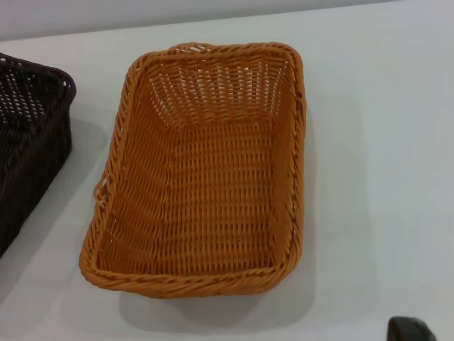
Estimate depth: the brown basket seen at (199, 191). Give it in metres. 0.574 m.
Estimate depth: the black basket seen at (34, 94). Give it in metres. 0.600 m.
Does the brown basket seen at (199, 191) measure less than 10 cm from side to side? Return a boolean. False
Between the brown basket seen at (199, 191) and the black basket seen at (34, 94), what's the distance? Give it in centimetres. 22.1 cm.
